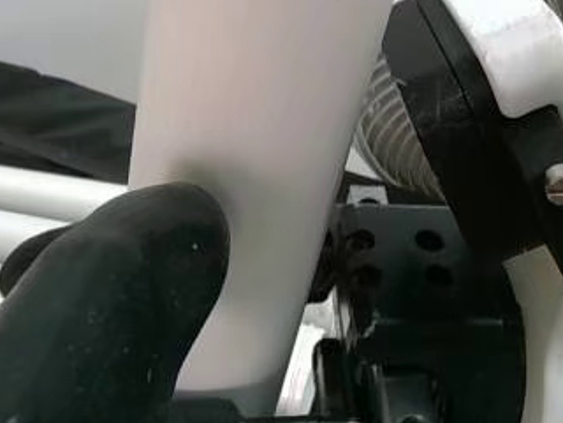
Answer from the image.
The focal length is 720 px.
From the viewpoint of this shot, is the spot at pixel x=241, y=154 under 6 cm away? no
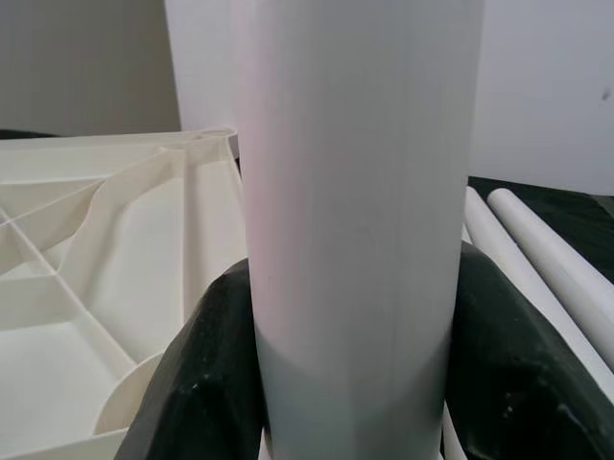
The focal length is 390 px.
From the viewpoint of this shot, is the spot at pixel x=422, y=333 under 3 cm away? no
